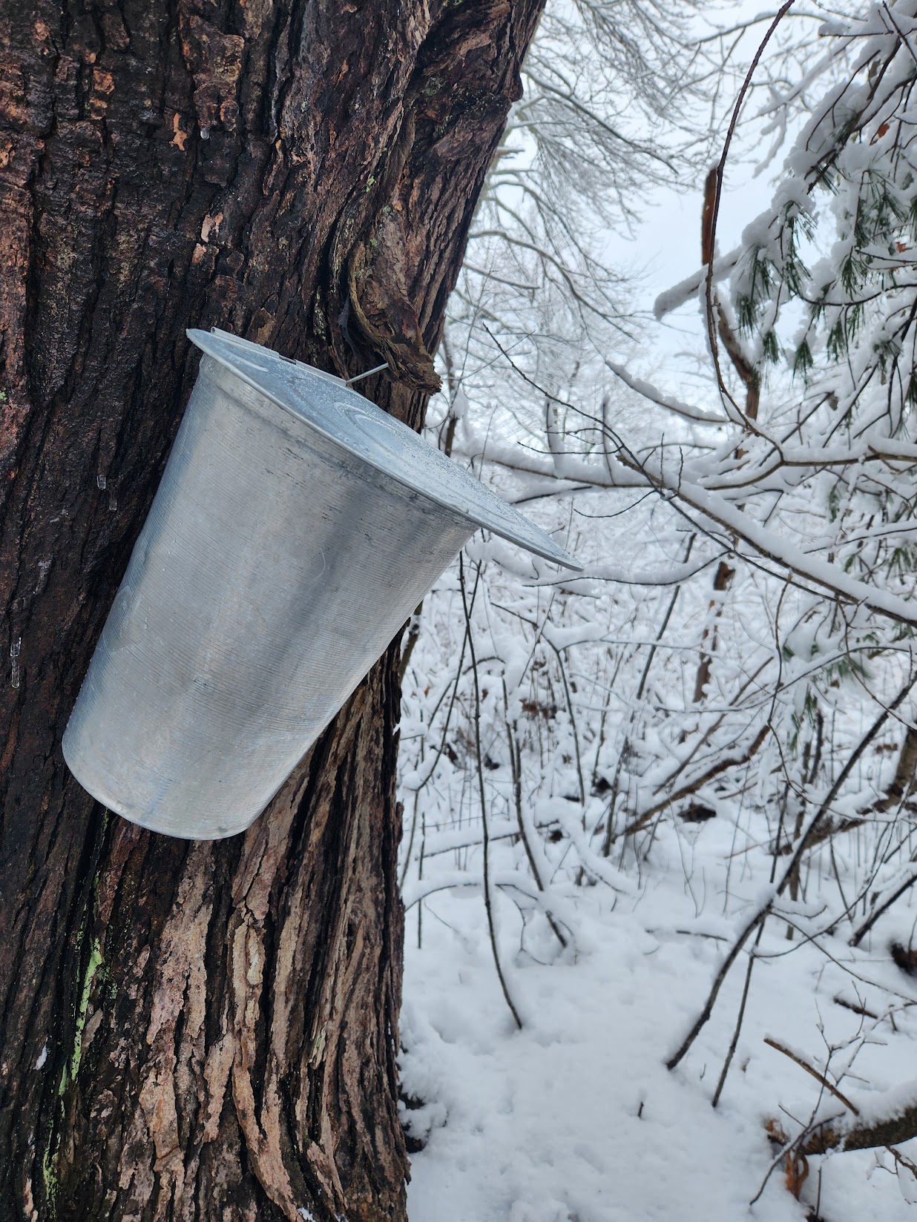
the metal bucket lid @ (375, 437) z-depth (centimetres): 53
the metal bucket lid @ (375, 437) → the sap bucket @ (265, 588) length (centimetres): 11
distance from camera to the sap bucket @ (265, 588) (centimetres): 53
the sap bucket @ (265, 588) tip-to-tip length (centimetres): 30
